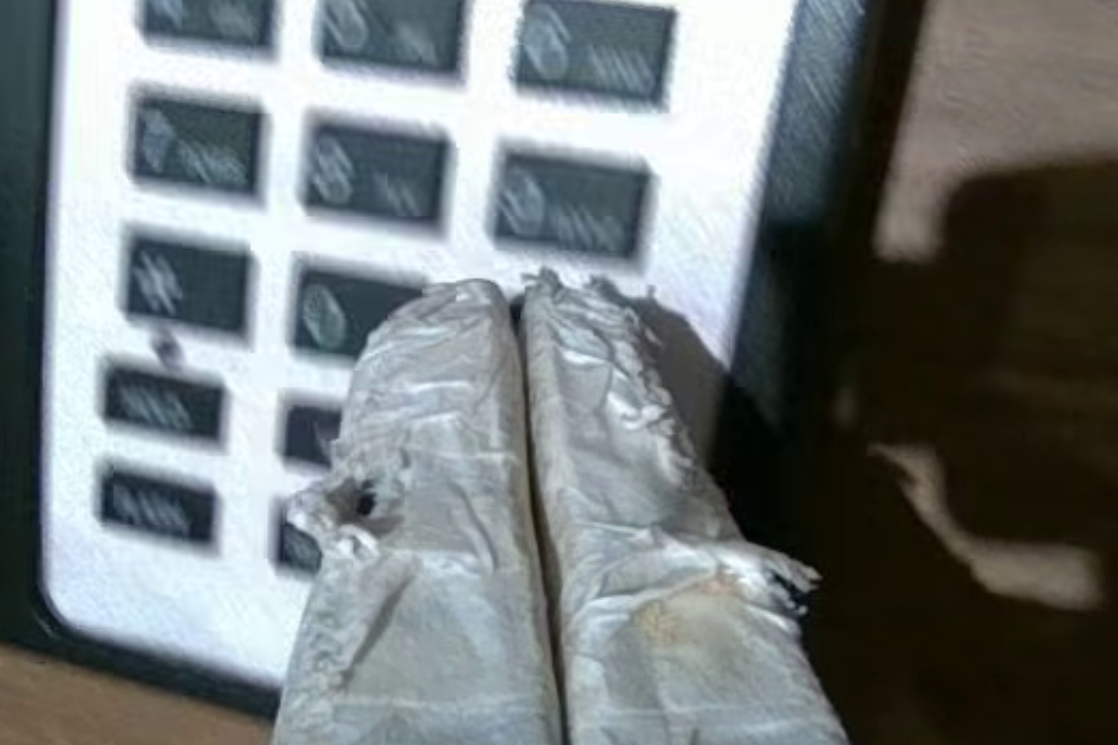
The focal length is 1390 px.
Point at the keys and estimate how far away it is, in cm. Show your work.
Position in the image: (390, 20)
Endpoints: (320, 14), (461, 29)
Size in the image = √((461 − 320)² + (29 − 14)²) = 142 px
Real size ≈ 1.4 cm
Distance from the camera = focal length × real size ÷ size in the image = 1390 × 1.4 ÷ 142 = 13.7 cm
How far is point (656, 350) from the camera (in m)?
0.133
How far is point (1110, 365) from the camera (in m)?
0.153
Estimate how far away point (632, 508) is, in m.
0.092
